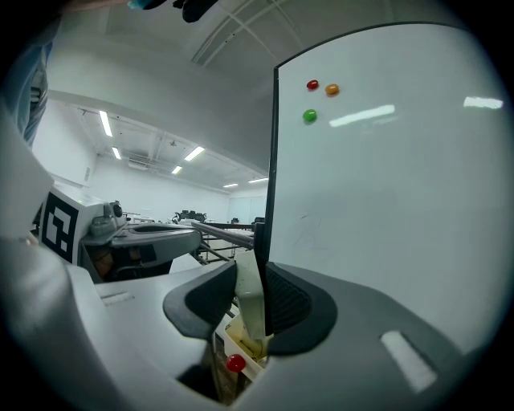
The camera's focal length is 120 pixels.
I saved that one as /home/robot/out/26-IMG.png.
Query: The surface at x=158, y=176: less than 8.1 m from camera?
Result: Yes
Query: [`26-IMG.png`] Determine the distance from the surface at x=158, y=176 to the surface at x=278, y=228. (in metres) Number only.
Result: 5.89
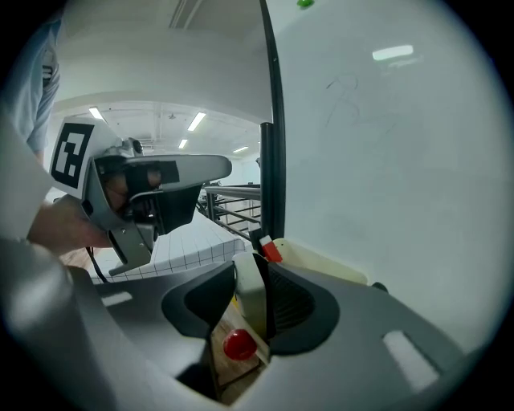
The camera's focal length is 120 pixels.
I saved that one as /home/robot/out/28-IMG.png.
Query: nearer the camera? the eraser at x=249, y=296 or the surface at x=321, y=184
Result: eraser at x=249, y=296
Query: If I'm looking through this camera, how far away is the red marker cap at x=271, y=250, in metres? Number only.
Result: 0.13
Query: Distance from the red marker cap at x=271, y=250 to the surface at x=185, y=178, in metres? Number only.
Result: 0.12
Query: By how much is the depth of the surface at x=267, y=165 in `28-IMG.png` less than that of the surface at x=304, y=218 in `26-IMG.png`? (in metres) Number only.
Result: 0.03
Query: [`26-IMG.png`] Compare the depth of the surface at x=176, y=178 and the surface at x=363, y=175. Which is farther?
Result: surface at x=176, y=178
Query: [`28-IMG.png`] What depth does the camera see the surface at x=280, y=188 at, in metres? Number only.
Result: 0.16
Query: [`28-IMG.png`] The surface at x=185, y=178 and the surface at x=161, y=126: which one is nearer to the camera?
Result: surface at x=185, y=178
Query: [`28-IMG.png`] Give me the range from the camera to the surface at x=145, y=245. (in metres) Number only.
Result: 0.10
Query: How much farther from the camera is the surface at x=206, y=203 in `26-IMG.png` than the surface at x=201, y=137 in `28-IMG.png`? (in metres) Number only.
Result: 1.21
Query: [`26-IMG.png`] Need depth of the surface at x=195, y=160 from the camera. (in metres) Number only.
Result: 4.03
